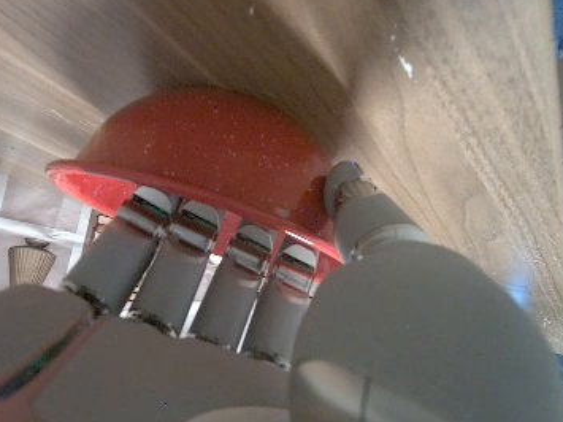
### How far from the camera would you say the spot at pixel 172,78 is?
I'd estimate 15.9cm.

### As seen in the photo, which lies farther from the camera: the spot at pixel 249,76 or the spot at pixel 84,78?
It would be the spot at pixel 84,78.

### The spot at pixel 165,30: more than 20cm from the lens or not? Reply YES or NO.
NO.

### Which is at a greater distance from the camera, the spot at pixel 486,19 or the spot at pixel 275,157?
I'd go with the spot at pixel 275,157.

### Please report the distance between the lens and the spot at pixel 159,141.
About 11.3cm.

